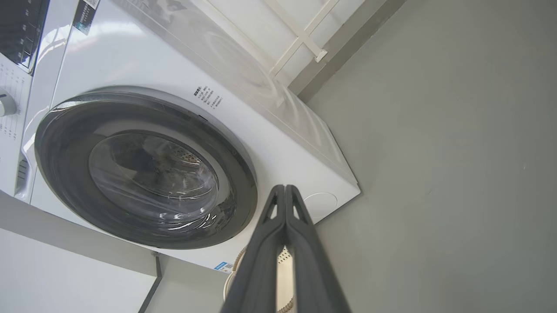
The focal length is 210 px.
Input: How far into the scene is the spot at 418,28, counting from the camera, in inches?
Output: 30.4 in
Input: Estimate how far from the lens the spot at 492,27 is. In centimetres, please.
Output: 52.3 cm
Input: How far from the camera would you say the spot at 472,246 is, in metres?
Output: 0.340 m
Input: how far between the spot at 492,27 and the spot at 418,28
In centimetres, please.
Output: 29.0 cm
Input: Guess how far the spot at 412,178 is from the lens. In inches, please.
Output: 19.3 in
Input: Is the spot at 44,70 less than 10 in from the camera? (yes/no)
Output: no
